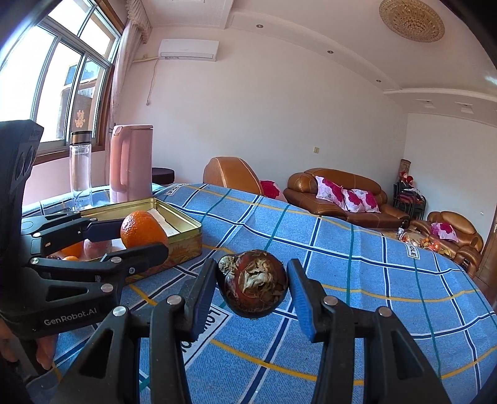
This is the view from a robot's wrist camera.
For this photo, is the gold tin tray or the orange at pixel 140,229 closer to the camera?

The orange

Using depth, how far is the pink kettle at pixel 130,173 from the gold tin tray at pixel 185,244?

Approx. 29.6 cm

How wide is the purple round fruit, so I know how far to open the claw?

Approx. 3.9 cm

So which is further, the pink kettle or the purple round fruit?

The pink kettle

